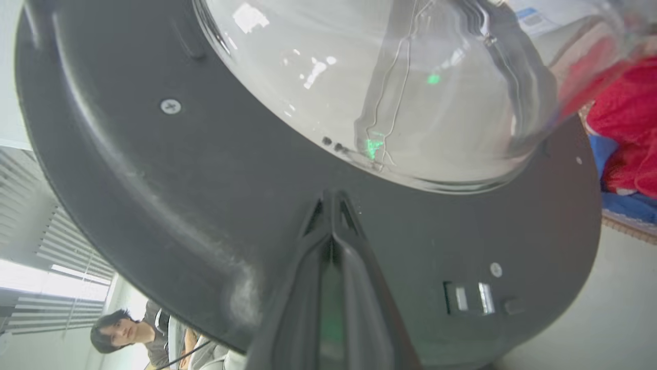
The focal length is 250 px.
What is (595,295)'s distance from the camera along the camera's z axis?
397 millimetres

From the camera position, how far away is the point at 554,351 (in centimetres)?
43.0

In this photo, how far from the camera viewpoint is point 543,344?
44.7 cm
